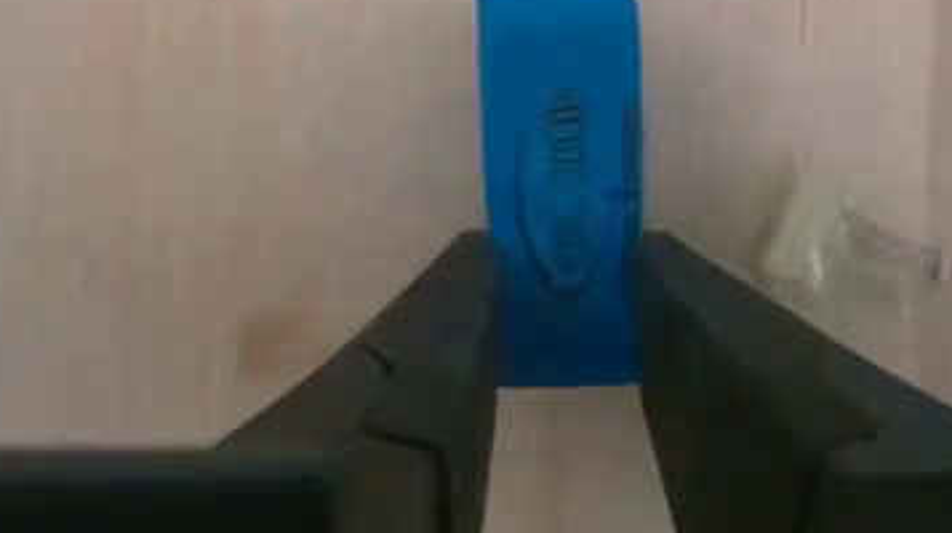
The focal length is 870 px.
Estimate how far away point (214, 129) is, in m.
0.12
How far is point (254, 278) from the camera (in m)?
0.12
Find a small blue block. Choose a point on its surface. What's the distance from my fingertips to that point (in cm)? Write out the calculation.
Where the fingertips would meet: at (573, 288), depth ≈ 10.9 cm
Small blue block: at (556, 22), depth ≈ 10.4 cm
Ahead = object depth - fingertip depth = 10.4 - 10.9 = -0.5 cm
Right of the fingertips ≈ -0.3 cm
Down from the fingertips ≈ -3.2 cm
Total distance = √(ahead² + right² + down²) = √((-0.5)² + (-0.3)² + (-3.2)²) = 3.3 cm
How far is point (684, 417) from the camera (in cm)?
8.8
